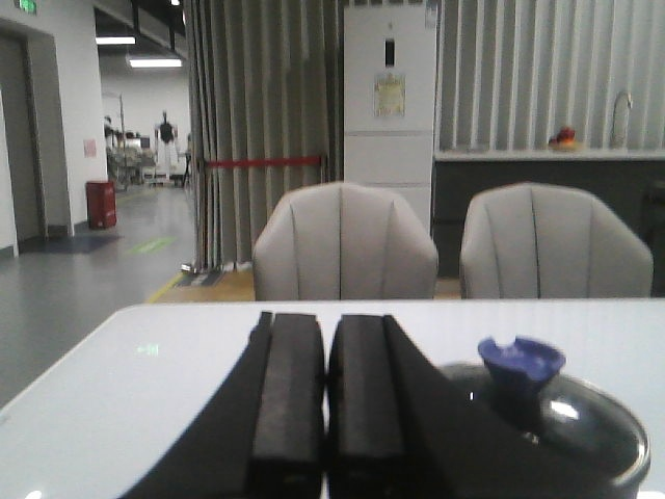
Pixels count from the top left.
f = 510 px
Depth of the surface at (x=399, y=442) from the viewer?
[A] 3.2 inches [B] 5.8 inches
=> [A]
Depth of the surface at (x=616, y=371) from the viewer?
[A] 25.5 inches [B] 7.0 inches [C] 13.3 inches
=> [A]
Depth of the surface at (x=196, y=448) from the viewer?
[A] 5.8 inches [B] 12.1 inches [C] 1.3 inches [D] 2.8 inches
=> [D]
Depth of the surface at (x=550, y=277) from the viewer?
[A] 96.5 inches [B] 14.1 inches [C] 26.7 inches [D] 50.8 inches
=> [D]
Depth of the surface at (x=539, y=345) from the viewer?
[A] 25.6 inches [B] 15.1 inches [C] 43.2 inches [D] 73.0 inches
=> [B]
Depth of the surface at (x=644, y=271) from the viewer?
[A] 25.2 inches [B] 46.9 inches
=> [B]
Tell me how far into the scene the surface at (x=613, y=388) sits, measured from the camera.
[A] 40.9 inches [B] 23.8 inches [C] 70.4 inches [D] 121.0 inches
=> [B]
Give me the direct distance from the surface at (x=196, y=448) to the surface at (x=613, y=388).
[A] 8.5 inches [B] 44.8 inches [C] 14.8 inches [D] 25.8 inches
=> [D]
